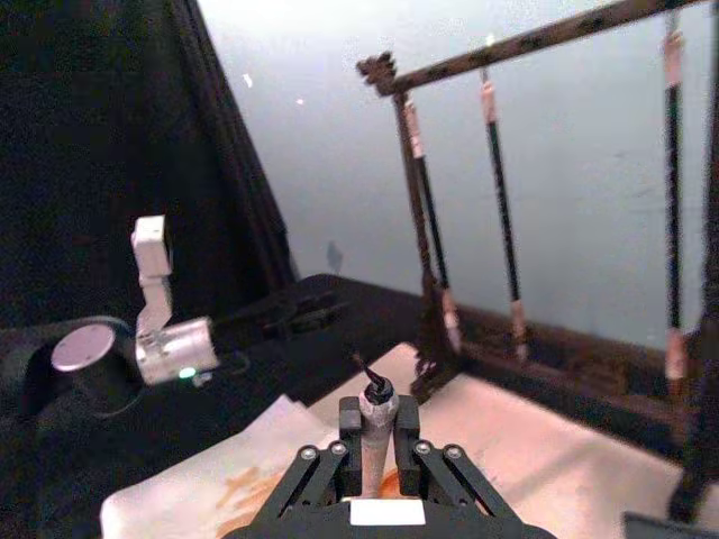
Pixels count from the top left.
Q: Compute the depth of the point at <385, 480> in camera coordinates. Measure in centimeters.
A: About 39 cm from the camera.
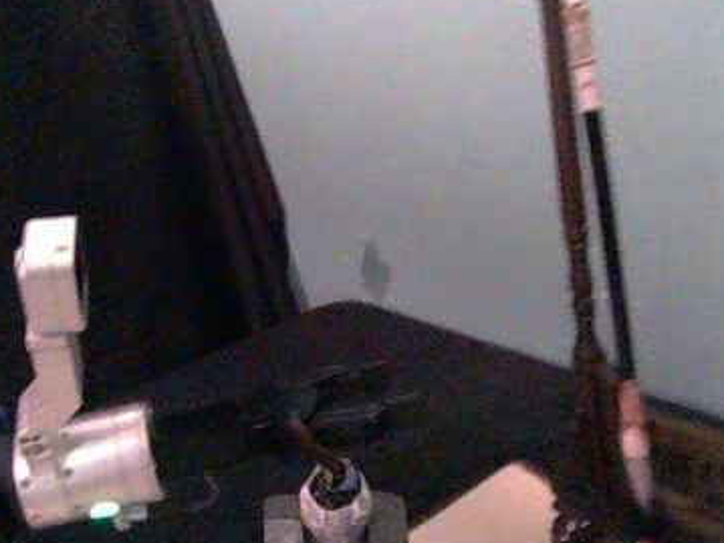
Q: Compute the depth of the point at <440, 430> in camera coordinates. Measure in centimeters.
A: About 65 cm from the camera.
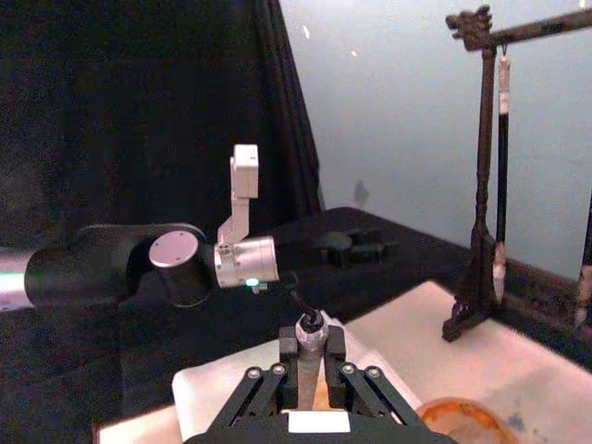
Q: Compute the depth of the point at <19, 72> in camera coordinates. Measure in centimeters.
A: About 71 cm from the camera.
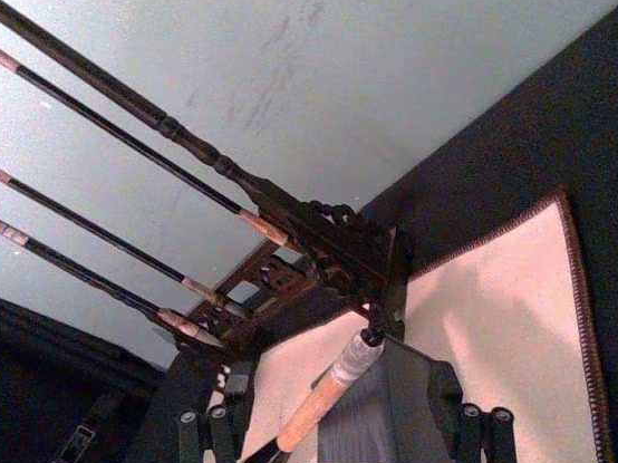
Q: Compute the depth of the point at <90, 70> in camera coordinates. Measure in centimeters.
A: About 26 cm from the camera.
